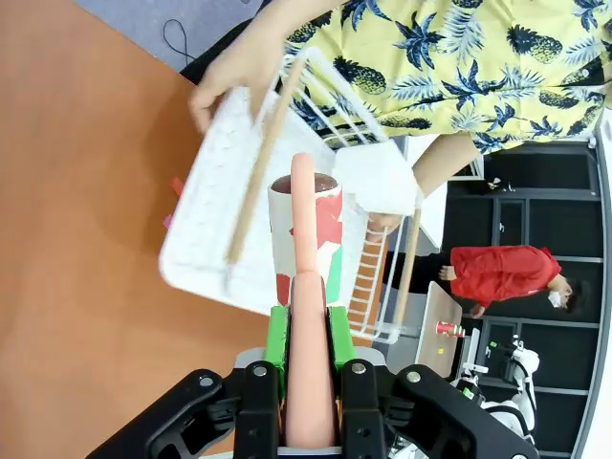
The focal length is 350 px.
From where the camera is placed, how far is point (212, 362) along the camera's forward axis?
1.755 feet

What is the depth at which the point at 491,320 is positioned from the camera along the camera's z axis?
13.275ft

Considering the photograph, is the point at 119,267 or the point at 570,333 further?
the point at 570,333

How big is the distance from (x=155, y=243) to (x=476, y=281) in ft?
6.809

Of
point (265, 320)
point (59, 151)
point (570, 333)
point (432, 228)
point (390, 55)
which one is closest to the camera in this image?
point (59, 151)

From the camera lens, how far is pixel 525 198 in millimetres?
4342

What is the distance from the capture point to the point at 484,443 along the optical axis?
0.231ft

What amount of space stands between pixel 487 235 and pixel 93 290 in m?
5.274

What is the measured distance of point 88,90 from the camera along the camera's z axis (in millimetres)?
352

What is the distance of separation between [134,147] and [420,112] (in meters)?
0.472

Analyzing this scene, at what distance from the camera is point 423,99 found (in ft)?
1.788

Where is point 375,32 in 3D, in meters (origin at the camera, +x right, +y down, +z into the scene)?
(0.114, -0.331, 0.493)

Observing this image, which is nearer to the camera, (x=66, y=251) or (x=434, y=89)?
(x=66, y=251)

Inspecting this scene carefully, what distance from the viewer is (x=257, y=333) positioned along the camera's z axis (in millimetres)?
623

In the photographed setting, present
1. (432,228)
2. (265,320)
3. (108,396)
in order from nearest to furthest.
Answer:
(108,396) < (265,320) < (432,228)

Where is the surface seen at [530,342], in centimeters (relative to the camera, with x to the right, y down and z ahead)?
(281.0, 135.0, 355.9)

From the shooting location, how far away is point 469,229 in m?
4.936

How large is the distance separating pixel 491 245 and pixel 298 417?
208.68 inches

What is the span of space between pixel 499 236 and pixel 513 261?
9.819ft

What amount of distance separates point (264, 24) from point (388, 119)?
0.317 meters

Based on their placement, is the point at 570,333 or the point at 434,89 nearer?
the point at 434,89

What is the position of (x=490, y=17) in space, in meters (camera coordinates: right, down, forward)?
(0.271, -0.319, 0.387)

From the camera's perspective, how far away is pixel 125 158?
40.8 cm
